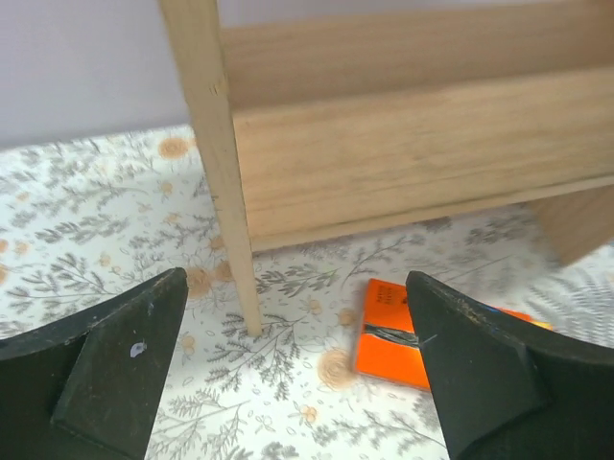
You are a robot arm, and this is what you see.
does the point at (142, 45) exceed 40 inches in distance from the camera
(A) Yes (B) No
(B) No
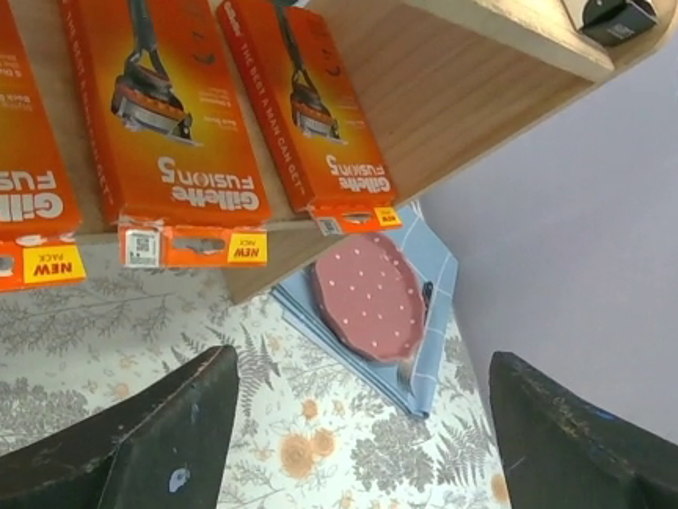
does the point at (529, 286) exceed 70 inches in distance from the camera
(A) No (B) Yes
(A) No
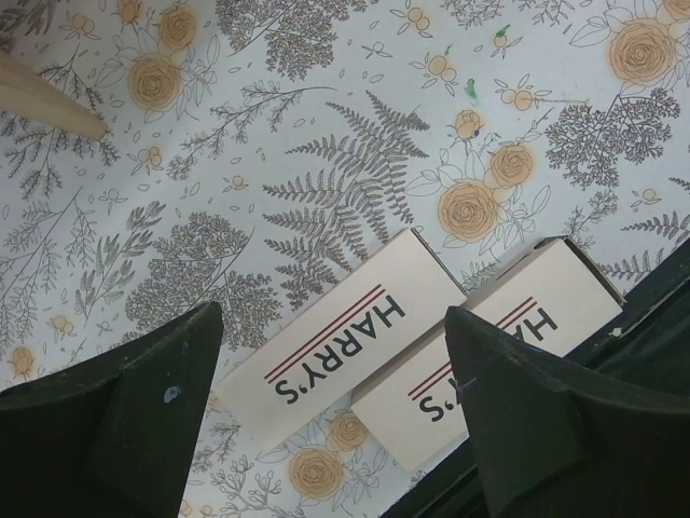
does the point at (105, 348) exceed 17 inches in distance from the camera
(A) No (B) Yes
(A) No
